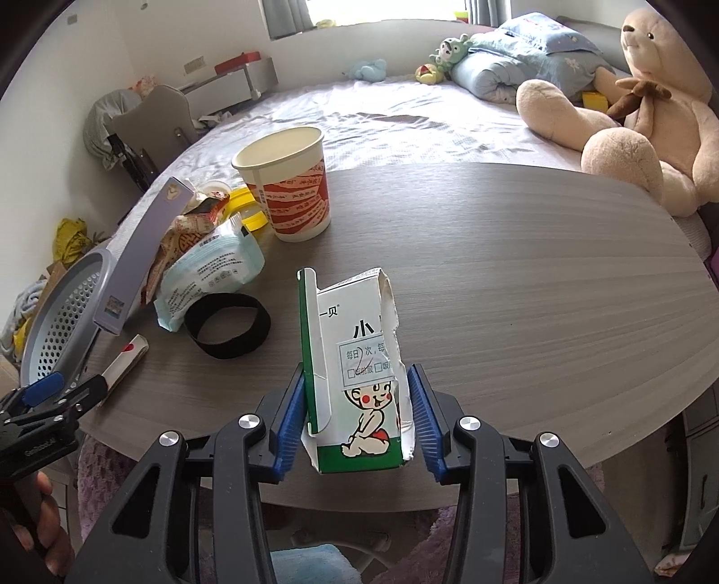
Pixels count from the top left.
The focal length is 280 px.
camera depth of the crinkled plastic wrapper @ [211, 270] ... 0.178 m
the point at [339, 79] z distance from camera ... 1.255 m
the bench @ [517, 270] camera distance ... 0.175 m
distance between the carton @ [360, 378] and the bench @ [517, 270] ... 0.144 m
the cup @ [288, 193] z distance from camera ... 0.180 m
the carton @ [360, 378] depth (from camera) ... 0.101 m
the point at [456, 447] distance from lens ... 0.068 m
